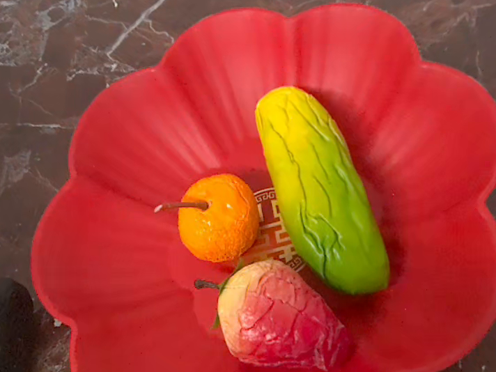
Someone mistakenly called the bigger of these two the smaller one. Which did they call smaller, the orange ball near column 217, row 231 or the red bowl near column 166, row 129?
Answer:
the red bowl
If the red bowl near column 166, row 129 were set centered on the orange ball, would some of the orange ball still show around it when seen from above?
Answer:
no
